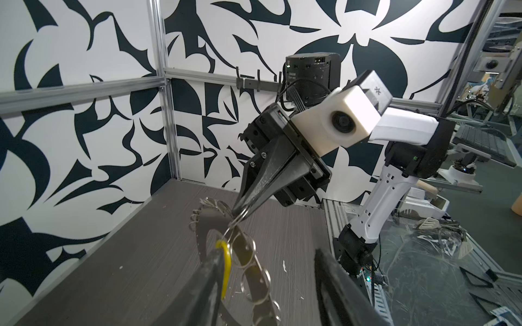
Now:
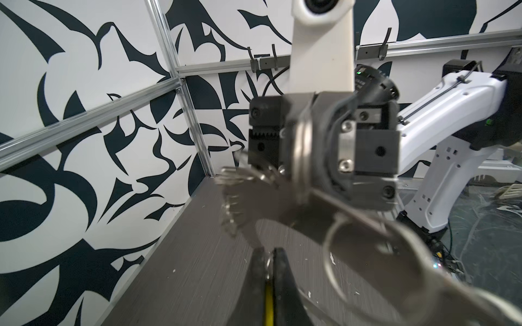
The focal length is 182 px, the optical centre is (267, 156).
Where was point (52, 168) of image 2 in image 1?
[10, 134]
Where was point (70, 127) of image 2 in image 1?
[42, 97]
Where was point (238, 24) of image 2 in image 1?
[230, 46]
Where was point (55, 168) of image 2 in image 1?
[14, 134]
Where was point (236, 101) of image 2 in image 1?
[217, 111]
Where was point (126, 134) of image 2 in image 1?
[99, 117]
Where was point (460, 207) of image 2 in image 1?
[392, 233]
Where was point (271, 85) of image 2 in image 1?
[251, 103]
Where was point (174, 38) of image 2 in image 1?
[168, 42]
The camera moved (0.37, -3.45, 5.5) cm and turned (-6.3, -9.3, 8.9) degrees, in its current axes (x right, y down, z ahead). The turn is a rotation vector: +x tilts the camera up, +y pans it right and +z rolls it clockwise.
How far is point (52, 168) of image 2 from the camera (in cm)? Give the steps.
In image 1: (10, 134)
Lens distortion: small
Without the rotation = (10, 134) rotated by (6.3, 9.3, -8.9) degrees = (80, 151)
Parallax in x = 80 − 52 = 28 px
Pixels from centre = 80 − 267 = -187 px
Depth = (focal length × move right − pixels from centre × move ahead) ÷ parallax = (182 × 0.37 − (-187) × 5.5) ÷ 28 = (67.34 − (-1028.5)) ÷ 28 = 1095.84 ÷ 28 = 39.1 cm
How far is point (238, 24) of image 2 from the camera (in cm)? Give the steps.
In image 1: (230, 46)
Lens distortion: small, but non-square pixels can throw off triangulation
Depth ≈ 57.7 cm
